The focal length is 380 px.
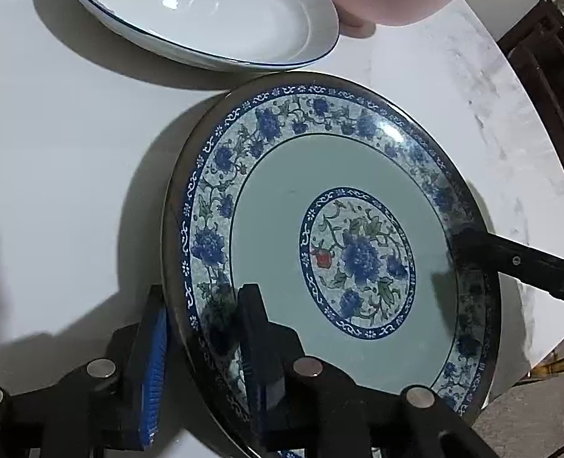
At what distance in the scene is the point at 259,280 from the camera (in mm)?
141

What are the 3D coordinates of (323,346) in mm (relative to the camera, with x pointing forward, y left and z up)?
(146, -18, -47)

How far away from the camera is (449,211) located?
21.4 cm

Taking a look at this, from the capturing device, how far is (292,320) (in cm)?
14.3

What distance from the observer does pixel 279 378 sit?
0.079m

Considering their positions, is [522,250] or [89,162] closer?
[89,162]

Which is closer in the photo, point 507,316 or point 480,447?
point 480,447

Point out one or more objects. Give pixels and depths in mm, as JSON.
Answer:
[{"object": "table", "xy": [25, 128], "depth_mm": 119}, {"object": "blue-patterned plate", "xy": [336, 249], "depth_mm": 168}]

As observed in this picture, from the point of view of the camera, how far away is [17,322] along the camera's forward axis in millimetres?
97

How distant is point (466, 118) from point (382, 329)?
25.4 centimetres

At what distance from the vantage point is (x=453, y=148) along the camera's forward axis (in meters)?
0.279

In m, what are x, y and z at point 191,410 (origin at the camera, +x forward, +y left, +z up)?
(0.118, 0.029, -0.064)

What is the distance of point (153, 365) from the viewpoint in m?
0.084

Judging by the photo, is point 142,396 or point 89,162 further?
point 89,162

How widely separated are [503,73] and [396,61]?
36.8 centimetres

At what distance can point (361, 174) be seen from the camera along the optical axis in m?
0.192

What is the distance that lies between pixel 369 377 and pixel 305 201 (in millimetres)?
83

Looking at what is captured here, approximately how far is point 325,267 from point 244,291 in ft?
0.175
